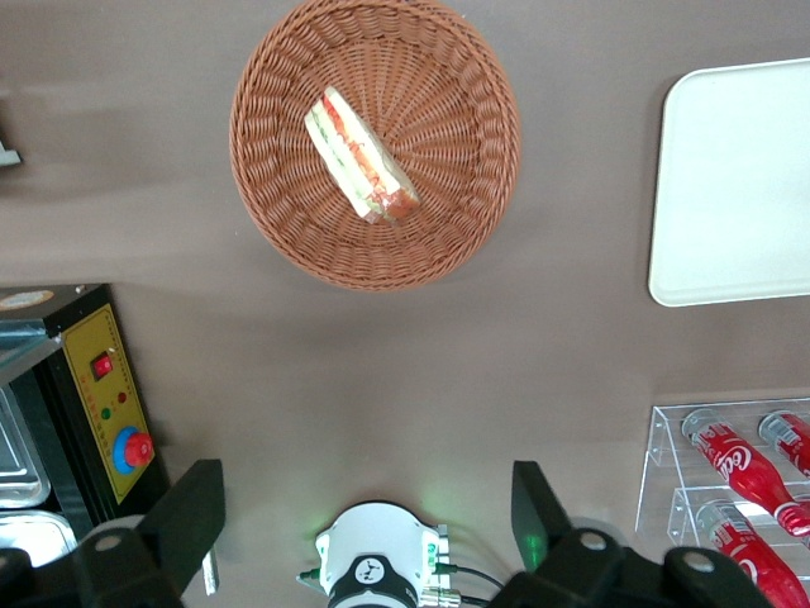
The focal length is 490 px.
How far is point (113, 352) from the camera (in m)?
0.60
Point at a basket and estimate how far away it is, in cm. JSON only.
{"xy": [418, 72], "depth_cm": 50.3}
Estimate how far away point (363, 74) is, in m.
0.51
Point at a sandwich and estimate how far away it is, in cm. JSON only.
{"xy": [377, 189], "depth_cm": 44.0}
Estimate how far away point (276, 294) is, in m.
0.61
